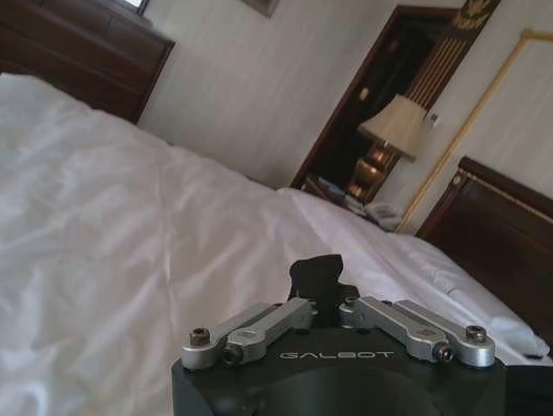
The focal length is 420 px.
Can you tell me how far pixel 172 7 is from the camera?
3.05 metres

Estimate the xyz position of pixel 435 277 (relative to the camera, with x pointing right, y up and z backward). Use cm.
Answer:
(68.8, -30.1, -175.3)

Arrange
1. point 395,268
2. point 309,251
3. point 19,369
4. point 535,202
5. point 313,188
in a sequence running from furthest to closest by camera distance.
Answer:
point 313,188 → point 535,202 → point 395,268 → point 309,251 → point 19,369

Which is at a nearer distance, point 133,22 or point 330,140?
point 133,22

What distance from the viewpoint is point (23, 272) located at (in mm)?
594

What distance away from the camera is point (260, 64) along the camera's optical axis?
3.42m

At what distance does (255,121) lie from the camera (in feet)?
11.91

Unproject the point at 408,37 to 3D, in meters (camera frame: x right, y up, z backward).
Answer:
(1.126, 1.454, -3.423)

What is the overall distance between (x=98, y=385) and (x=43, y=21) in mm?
2640

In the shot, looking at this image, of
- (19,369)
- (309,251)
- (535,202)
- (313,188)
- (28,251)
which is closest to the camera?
(19,369)

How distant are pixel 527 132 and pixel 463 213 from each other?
0.53 m

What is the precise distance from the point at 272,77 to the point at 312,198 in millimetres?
2031

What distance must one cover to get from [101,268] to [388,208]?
2043 millimetres

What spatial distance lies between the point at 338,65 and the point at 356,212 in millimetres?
1807

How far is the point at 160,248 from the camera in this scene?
83.7cm

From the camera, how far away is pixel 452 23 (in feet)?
9.11

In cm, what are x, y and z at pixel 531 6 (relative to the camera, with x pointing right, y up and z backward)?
(149.8, 118.2, -230.4)

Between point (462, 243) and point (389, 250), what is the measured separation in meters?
0.75

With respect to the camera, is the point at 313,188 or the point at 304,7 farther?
the point at 304,7

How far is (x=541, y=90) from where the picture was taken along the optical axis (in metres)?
2.07

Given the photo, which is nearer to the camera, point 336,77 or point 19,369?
point 19,369

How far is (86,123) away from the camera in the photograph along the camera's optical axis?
4.040 feet

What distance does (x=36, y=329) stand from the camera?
52.4 centimetres
